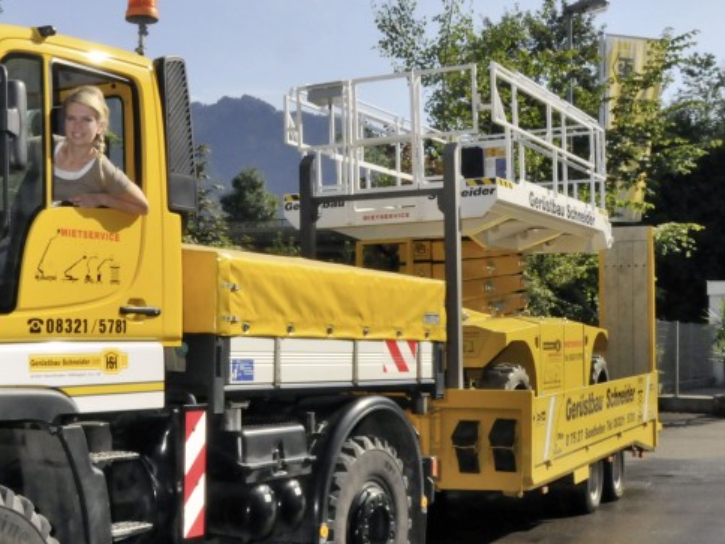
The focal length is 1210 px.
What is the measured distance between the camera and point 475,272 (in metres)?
10.6

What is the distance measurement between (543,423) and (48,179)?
473 cm

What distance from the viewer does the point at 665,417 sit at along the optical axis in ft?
78.8

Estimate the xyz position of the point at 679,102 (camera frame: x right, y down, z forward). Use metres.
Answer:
(5.75, -3.10, 23.10)

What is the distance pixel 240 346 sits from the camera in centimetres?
594

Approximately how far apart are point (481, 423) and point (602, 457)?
2.84m

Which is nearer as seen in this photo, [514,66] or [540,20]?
[514,66]

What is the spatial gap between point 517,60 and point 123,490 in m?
16.5

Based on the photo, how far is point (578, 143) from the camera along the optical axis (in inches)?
925

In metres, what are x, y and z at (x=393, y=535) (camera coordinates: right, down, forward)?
(0.17, 1.54, 7.10)

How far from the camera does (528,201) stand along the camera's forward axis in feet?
32.2

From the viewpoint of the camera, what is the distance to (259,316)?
607cm

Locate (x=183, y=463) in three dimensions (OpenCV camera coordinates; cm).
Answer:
(-83, 89, 554)

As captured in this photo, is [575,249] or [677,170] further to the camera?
[677,170]

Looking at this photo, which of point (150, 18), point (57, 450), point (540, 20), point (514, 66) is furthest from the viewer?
point (540, 20)

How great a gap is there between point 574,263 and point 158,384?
539 inches

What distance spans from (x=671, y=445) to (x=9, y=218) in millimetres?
14784

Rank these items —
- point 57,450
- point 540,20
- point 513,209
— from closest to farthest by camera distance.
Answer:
point 57,450
point 513,209
point 540,20

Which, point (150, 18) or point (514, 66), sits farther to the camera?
point (514, 66)

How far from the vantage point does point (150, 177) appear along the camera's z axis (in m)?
5.48

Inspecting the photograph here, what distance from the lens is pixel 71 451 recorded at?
4805 millimetres

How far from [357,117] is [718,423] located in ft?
46.7

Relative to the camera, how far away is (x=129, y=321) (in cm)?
531
